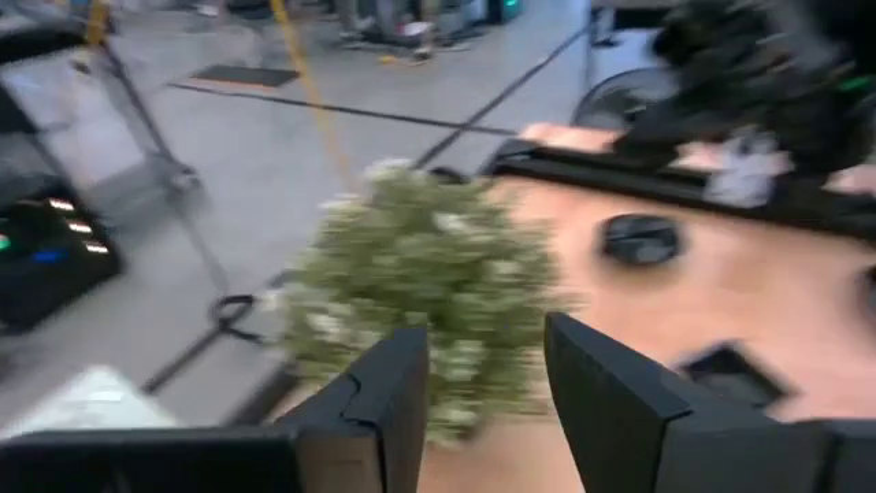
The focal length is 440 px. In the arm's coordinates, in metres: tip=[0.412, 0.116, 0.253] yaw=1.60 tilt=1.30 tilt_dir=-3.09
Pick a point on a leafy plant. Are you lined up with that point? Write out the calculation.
Leafy plant: at (424, 296)
Where the gripper would land if lowered straight down: below the image
Gap right in the image ≈ -0.024 m
Gap up in the image ≈ 0.091 m
Image right, in the arm's axes = (cos(yaw), sin(yaw)) = (cos(1.60), sin(1.60)) = (-0.029, 1.000)
Image up, in the arm's axes = (-sin(yaw), cos(yaw)) = (-1.000, -0.029)
Move = gap right × image right + gap up × image up = -0.024 × (-0.029, 1.000) + 0.091 × (-1.000, -0.029) = (-0.090, -0.027) m
New position = tip + move = (0.412, 0.116) + (-0.090, -0.027) = (0.322, 0.089) m
Length of the move = √((-0.090)² + (-0.027)²) = 0.094 m
Lined up (within 0.02 m)? 0.094 ≥ 0.02, so no
